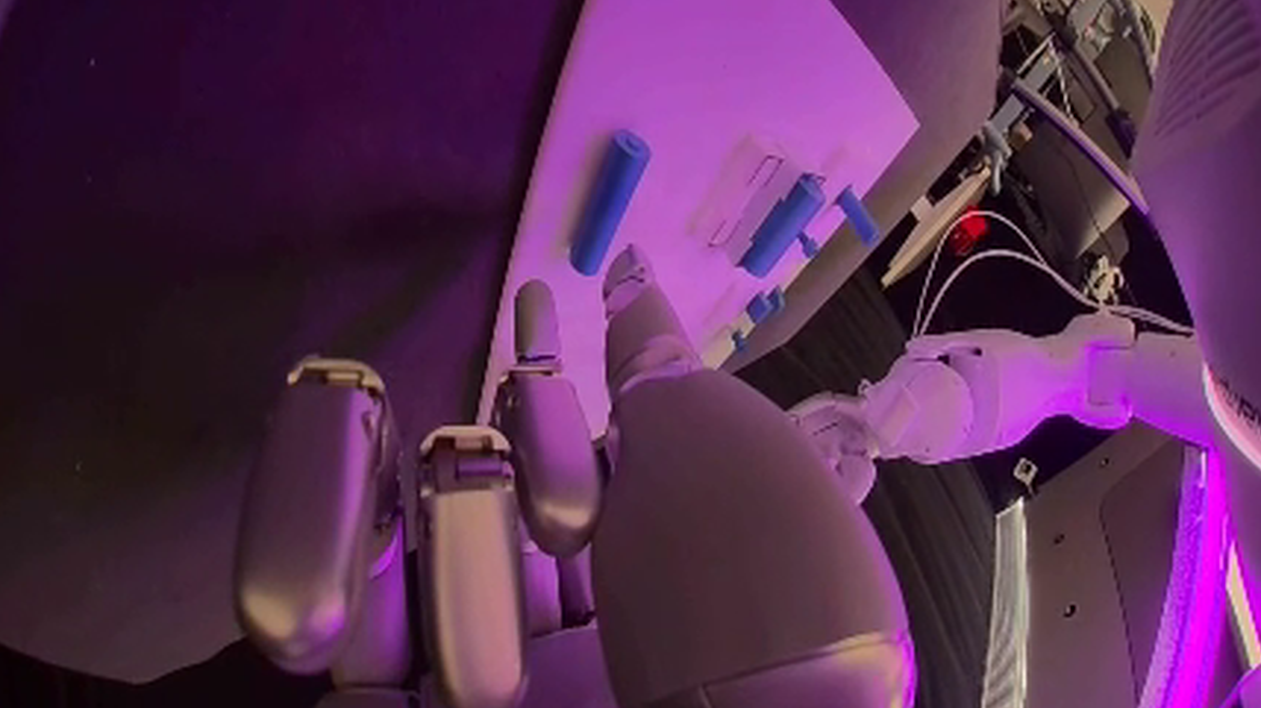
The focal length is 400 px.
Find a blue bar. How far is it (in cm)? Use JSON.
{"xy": [609, 201], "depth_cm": 13.6}
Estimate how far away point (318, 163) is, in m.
0.08
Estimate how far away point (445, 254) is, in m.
0.13
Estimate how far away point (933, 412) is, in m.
0.33
